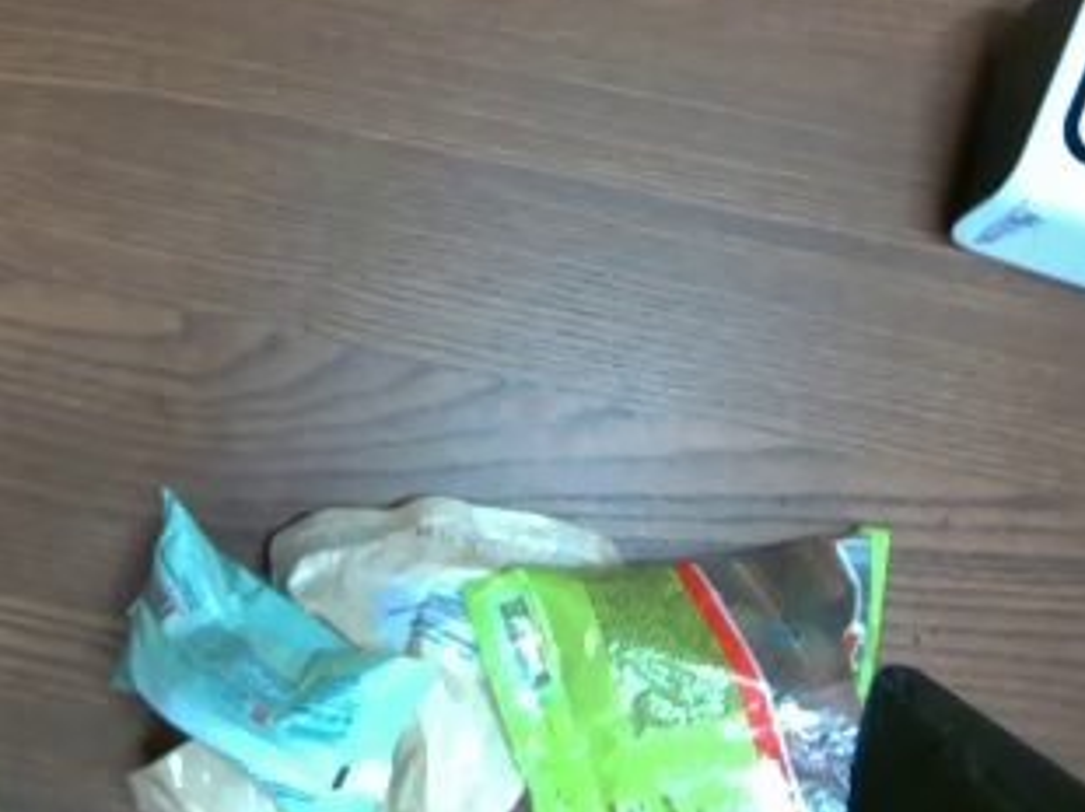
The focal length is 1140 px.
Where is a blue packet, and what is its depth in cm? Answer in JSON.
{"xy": [299, 705], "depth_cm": 37.0}
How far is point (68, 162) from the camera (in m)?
0.469
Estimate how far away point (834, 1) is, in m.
0.503
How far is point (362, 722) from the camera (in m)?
0.373
